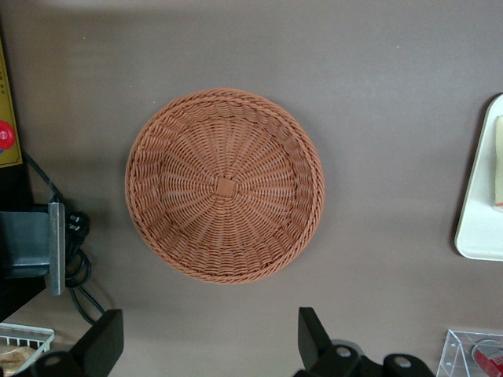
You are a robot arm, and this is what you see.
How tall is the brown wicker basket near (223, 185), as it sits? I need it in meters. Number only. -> 0.052
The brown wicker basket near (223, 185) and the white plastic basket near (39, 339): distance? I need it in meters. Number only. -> 0.467
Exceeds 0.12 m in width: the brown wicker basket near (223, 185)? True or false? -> true
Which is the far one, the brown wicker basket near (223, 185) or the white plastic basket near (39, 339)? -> white plastic basket
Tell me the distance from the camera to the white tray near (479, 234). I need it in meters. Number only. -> 0.492
